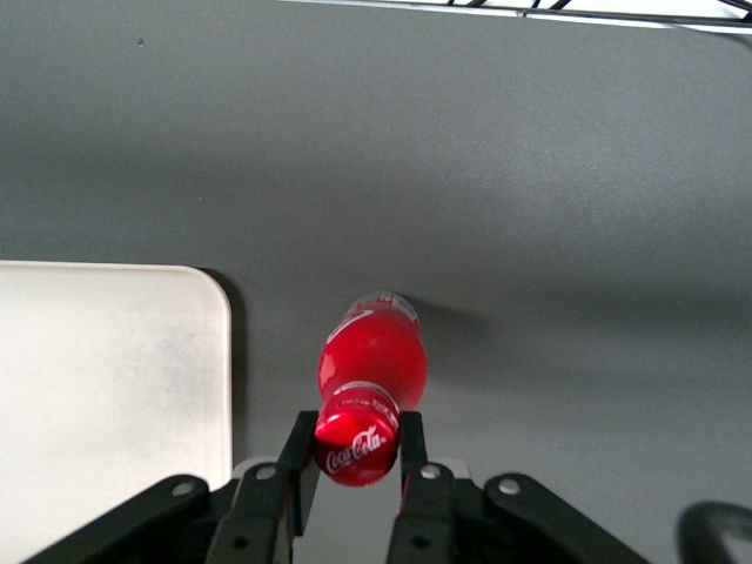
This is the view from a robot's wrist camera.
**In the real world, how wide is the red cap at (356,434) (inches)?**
~1.0 inches

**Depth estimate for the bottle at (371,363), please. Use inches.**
~6.9 inches

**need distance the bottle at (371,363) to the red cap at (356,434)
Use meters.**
~0.046 meters

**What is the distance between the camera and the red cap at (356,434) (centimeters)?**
~13.2 centimeters

